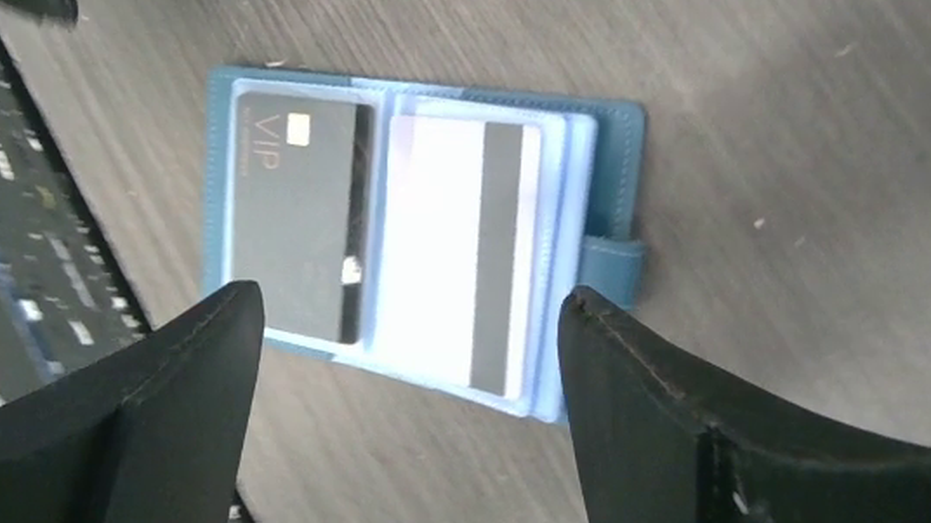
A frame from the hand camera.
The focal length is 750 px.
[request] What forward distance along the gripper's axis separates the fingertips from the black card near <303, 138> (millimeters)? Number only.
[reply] 106
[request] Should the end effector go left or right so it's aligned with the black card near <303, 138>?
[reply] left
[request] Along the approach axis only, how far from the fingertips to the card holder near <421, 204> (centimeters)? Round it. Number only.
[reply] 8
